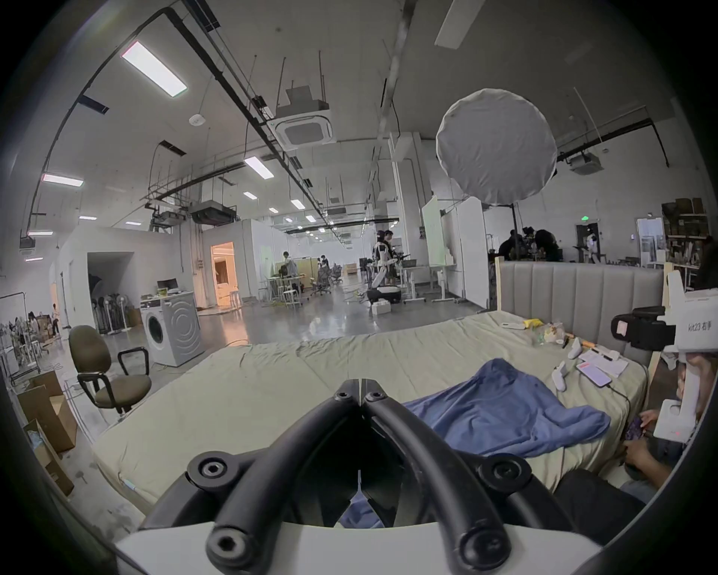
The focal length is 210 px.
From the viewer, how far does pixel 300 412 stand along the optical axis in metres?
0.575

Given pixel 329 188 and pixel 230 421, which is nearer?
pixel 230 421

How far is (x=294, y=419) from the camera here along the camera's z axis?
539 millimetres

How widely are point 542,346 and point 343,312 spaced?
3800mm

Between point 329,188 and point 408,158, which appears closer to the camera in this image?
point 408,158

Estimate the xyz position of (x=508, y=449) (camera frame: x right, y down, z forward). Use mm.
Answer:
(323, 349, 295)

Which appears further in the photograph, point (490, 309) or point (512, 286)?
point (490, 309)

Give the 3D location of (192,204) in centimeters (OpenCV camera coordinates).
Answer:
(-584.6, -295.4, 559.8)

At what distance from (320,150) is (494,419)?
26.515ft

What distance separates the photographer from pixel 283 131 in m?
2.764

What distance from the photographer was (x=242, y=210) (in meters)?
7.075

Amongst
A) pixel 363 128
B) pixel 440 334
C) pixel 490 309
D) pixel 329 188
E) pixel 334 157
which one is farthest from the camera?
pixel 329 188

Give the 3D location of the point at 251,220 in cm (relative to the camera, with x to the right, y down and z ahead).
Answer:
(-382.4, -242.1, 672.5)

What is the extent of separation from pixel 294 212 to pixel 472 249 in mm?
6795

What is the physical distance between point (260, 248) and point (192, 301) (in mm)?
5329

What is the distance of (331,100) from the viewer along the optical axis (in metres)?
4.026

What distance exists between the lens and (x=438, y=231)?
4.141 meters

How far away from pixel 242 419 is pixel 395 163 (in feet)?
23.503

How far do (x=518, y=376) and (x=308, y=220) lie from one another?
8.238 m

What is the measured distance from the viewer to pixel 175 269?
573.6cm

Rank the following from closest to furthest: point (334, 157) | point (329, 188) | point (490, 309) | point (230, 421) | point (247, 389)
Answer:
1. point (230, 421)
2. point (247, 389)
3. point (490, 309)
4. point (334, 157)
5. point (329, 188)

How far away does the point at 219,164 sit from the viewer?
17.187 feet

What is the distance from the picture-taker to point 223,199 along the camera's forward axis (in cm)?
624.2
